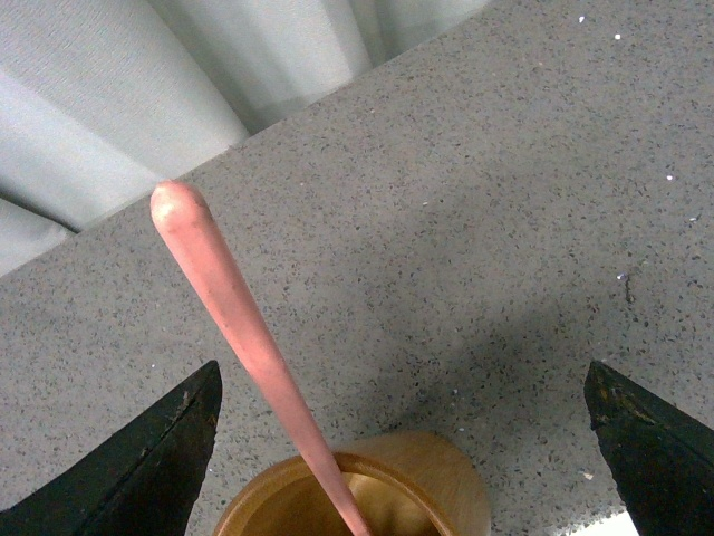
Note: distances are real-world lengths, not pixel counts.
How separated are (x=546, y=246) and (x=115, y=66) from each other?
271 mm

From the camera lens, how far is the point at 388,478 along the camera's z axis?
12.3 centimetres

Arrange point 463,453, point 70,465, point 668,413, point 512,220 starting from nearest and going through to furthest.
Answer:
point 668,413 → point 463,453 → point 512,220 → point 70,465

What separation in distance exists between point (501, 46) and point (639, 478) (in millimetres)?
299

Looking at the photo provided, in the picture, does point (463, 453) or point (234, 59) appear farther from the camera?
point (234, 59)

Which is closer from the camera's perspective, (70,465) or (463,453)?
(463,453)

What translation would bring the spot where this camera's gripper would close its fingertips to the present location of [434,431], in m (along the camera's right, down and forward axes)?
(0.034, 0.065, 0.144)

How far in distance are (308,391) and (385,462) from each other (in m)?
0.15

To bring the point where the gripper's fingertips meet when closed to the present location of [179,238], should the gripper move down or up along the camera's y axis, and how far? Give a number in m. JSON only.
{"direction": "up", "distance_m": 0.027}

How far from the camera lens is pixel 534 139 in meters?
0.28

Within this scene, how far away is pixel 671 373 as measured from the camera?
222 mm

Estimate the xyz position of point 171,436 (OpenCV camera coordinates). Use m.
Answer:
(-0.032, 0.028, 0.077)

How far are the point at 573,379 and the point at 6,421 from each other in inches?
15.40

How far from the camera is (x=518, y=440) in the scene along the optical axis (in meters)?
0.23

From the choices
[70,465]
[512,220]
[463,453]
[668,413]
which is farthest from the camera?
[70,465]

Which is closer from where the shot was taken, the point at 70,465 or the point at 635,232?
the point at 635,232

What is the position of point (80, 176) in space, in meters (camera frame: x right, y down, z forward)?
(-0.211, -0.073, 0.336)

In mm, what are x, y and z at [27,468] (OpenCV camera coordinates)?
(-233, 138, 311)

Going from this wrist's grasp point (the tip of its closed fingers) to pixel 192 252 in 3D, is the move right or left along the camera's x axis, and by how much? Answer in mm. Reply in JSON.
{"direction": "left", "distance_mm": 32}

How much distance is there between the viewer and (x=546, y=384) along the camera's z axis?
0.24 meters

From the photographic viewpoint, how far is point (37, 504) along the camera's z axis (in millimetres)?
60

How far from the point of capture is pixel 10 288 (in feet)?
1.20

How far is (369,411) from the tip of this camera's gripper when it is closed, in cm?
16.7

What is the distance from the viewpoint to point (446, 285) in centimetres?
26.6

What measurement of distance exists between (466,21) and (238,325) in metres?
0.32

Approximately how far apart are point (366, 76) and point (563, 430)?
268mm

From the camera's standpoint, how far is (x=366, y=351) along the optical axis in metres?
0.27
